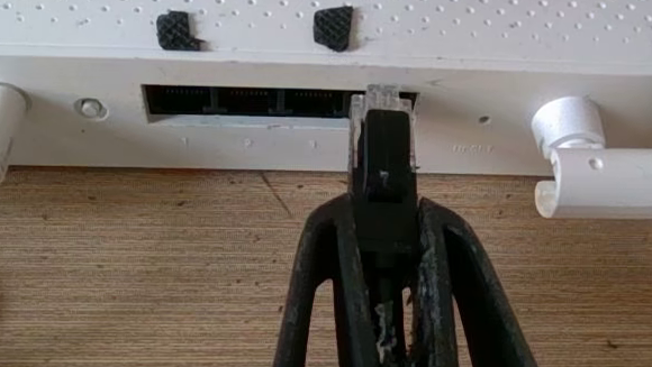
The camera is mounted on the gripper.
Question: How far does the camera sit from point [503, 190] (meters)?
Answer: roughly 0.164 meters

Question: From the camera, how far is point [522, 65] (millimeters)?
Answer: roughly 140 millimeters

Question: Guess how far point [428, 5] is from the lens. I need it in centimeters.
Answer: roughly 14.4 centimeters

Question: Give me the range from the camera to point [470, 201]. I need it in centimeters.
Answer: roughly 16.2 centimeters

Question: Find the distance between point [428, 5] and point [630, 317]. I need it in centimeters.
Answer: roughly 7.4 centimeters

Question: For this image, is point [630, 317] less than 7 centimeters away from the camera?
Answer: nope

